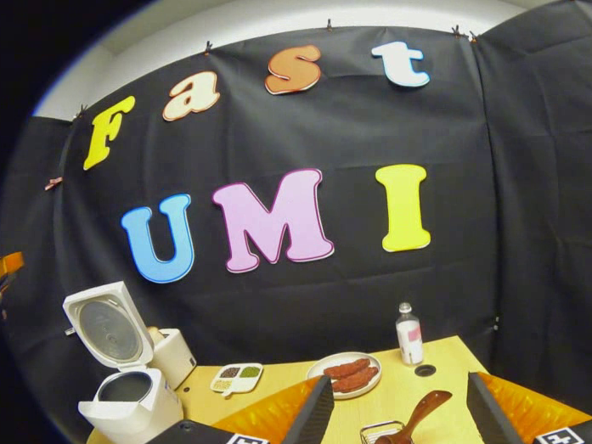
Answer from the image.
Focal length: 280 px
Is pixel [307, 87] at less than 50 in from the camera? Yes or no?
Yes.
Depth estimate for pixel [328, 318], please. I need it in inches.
Around 33 in.
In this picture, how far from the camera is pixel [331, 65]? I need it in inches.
Around 34 in.
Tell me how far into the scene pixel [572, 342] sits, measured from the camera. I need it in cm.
Around 41 cm.
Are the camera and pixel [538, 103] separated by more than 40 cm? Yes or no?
Yes.
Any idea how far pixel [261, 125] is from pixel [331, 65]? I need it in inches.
Around 14 in.
